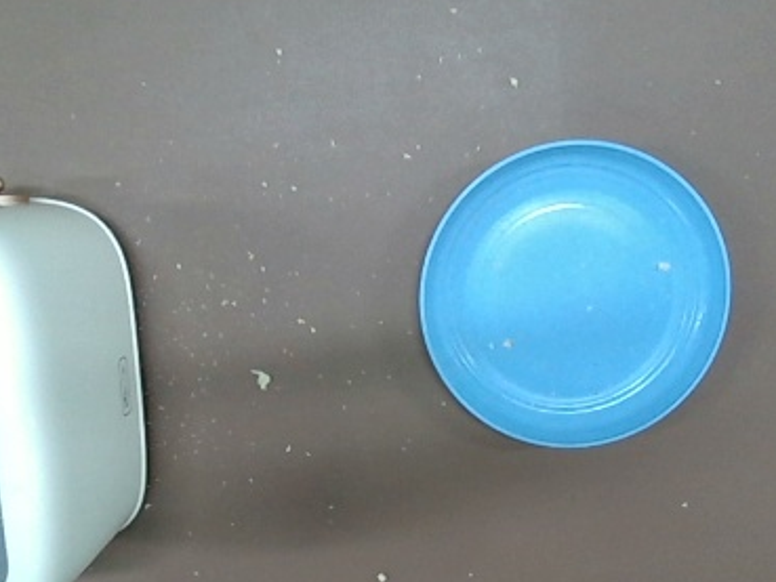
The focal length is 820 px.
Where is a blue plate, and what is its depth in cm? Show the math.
Pixel: (575, 295)
Opposite edges: (421, 294), (728, 294)
Span in the image = 728 - 421 = 307 px
Actual span: about 19.7 cm
Depth = focal length * actual span / span in the image = 820 * 19.7 / 307 = 52.6 cm
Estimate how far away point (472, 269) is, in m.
0.533
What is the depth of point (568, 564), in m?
0.588
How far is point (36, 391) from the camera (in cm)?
40.2
